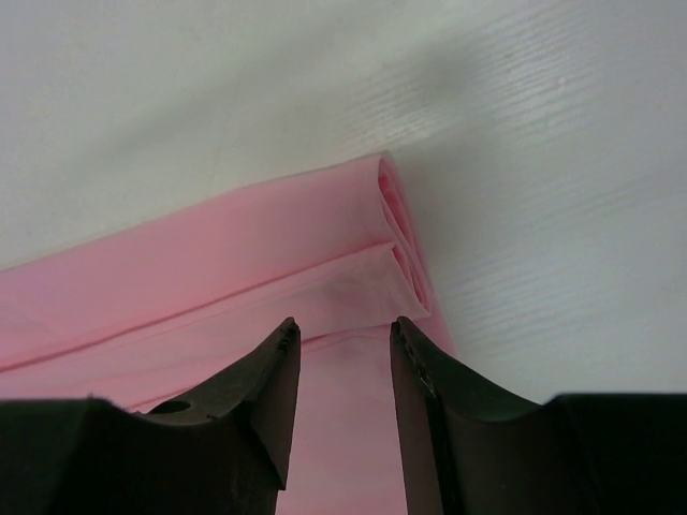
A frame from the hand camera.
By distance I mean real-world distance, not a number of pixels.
Question: Give me the direct distance from the spot at pixel column 150, row 255 to the spot at pixel column 309, row 468.
Answer: 15.1 centimetres

Question: The spot at pixel column 150, row 255 or the spot at pixel column 309, row 468, farther from camera?
Answer: the spot at pixel column 309, row 468

Question: Estimate the distance between the camera and the spot at pixel column 491, row 296.
Answer: 19.0 centimetres

Question: Depth of the spot at pixel column 452, row 50 from the viewer?
Answer: 16.0 centimetres

